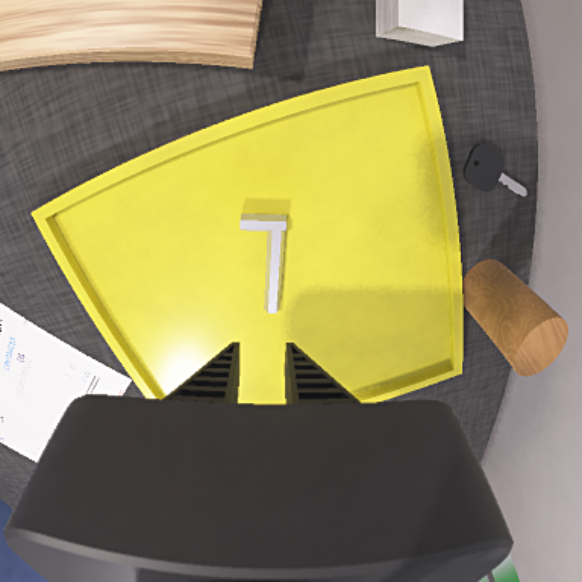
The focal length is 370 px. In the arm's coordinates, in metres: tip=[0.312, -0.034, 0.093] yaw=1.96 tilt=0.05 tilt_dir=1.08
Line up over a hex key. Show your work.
Hex key: at (273, 253)
Where the gripper would land: (258, 251)
Gap right in the picture ≈ 0.008 m
Gap up in the picture ≈ 0.002 m
Picture right, in the arm's axes = (cos(yaw), sin(yaw)) = (cos(1.96), sin(1.96)) = (-0.379, 0.925)
Picture up, in the arm's axes = (-sin(yaw), cos(yaw)) = (-0.925, -0.379)
Move = gap right · picture right + gap up · picture up = 0.008 · (-0.379, 0.925) + 0.002 · (-0.925, -0.379) = (-0.005, 0.007) m
New position = tip + move = (0.312, -0.034) + (-0.005, 0.007) = (0.307, -0.027) m
Length of the move = √((-0.005)² + 0.007²) = 0.009 m
Lined up already (within 0.02 m)? 0.009 < 0.02, so yes
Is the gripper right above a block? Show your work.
Block: at (85, 32)
Where the gripper would land: (258, 251)
Gap right in the picture ≈ -0.069 m
Gap up in the picture ≈ 0.119 m
Picture right, in the arm's axes = (cos(yaw), sin(yaw)) = (cos(1.96), sin(1.96)) = (-0.379, 0.925)
Picture up, in the arm's axes = (-sin(yaw), cos(yaw)) = (-0.925, -0.379)
Move = gap right · picture right + gap up · picture up = -0.069 · (-0.379, 0.925) + 0.119 · (-0.925, -0.379) = (-0.084, -0.109) m
New position = tip + move = (0.312, -0.034) + (-0.084, -0.109) = (0.228, -0.143) m
Length of the move = √((-0.084)² + (-0.109)²) = 0.138 m
Lined up (within 0.02 m)? 0.138 ≥ 0.02, so no
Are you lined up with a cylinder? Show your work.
Cylinder: at (514, 317)
Where the gripper would land: (258, 251)
Gap right in the picture ≈ 0.144 m
Gap up in the picture ≈ -0.012 m
Picture right, in the arm's axes = (cos(yaw), sin(yaw)) = (cos(1.96), sin(1.96)) = (-0.379, 0.925)
Picture up, in the arm's axes = (-sin(yaw), cos(yaw)) = (-0.925, -0.379)
Move = gap right · picture right + gap up · picture up = 0.144 · (-0.379, 0.925) + (-0.012) · (-0.925, -0.379) = (-0.043, 0.138) m
New position = tip + move = (0.312, -0.034) + (-0.043, 0.138) = (0.269, 0.104) m
Length of the move = √((-0.043)² + 0.138²) = 0.145 m
Lined up (within 0.02 m)? 0.145 ≥ 0.02, so no
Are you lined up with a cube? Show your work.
Cube: at (420, 20)
Where the gripper would land: (258, 251)
Gap right in the picture ≈ 0.072 m
Gap up in the picture ≈ 0.130 m
Picture right, in the arm's axes = (cos(yaw), sin(yaw)) = (cos(1.96), sin(1.96)) = (-0.379, 0.925)
Picture up, in the arm's axes = (-sin(yaw), cos(yaw)) = (-0.925, -0.379)
Move = gap right · picture right + gap up · picture up = 0.072 · (-0.379, 0.925) + 0.130 · (-0.925, -0.379) = (-0.148, 0.017) m
New position = tip + move = (0.312, -0.034) + (-0.148, 0.017) = (0.164, -0.017) m
Length of the move = √((-0.148)² + 0.017²) = 0.149 m
Lined up (within 0.02 m)? 0.149 ≥ 0.02, so no
